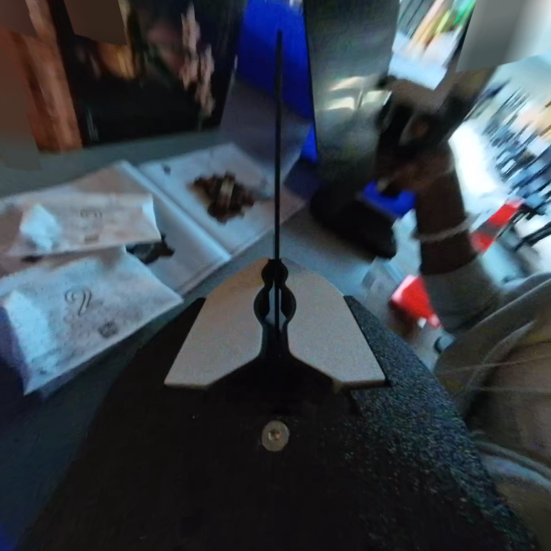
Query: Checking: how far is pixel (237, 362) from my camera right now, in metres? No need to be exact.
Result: 0.07 metres.
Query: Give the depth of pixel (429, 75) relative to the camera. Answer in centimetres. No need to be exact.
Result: 256 centimetres.
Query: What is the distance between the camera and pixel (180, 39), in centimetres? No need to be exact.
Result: 28 centimetres.
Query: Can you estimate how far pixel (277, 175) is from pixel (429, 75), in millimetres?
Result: 3582 millimetres.
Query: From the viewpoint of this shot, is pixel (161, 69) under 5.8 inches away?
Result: No.
